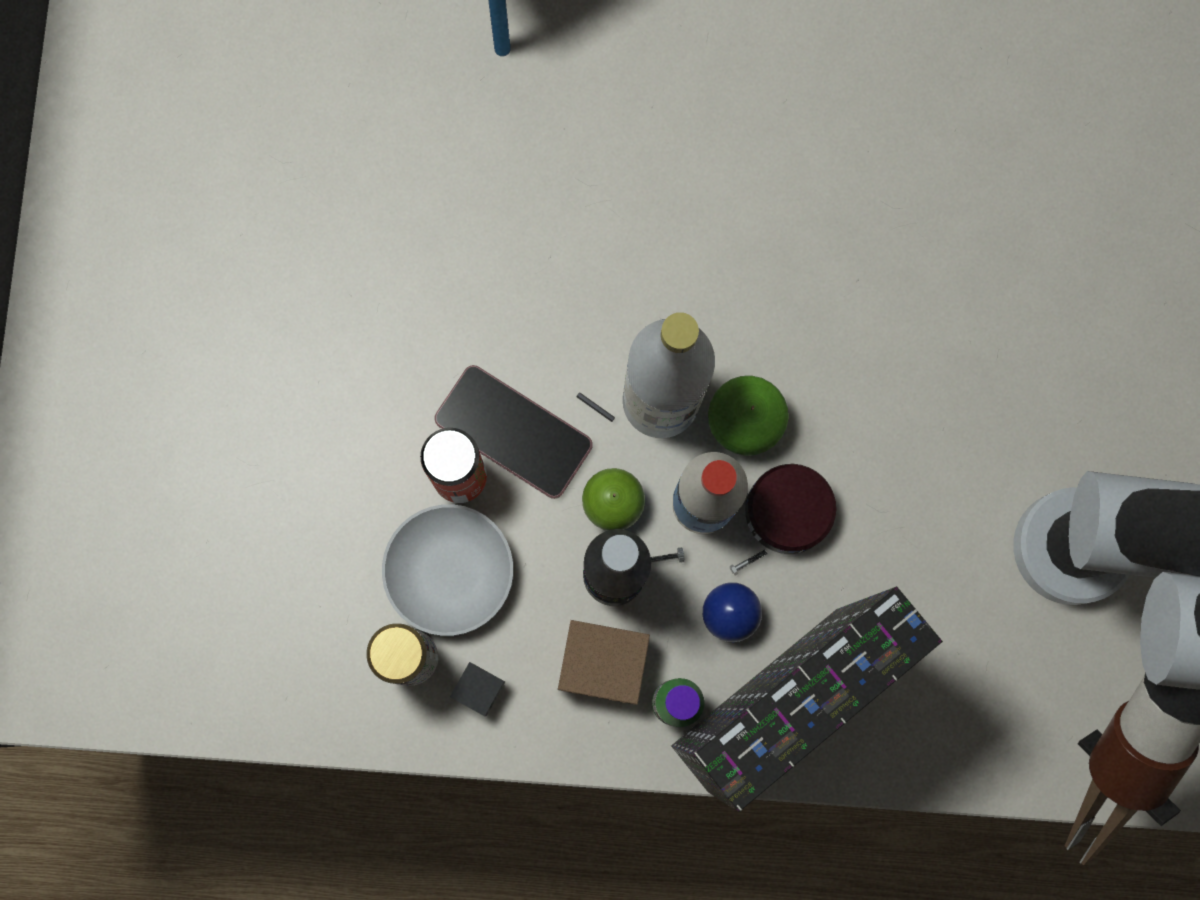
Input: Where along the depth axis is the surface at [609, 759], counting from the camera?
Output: 1.55 m
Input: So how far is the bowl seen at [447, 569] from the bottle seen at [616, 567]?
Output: 0.28 m
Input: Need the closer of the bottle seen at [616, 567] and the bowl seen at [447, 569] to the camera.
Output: The bottle
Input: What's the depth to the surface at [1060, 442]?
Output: 1.60 m
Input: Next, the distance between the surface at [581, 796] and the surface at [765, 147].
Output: 1.04 m
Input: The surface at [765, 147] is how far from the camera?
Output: 1.65 m
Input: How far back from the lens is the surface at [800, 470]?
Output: 1.56 m
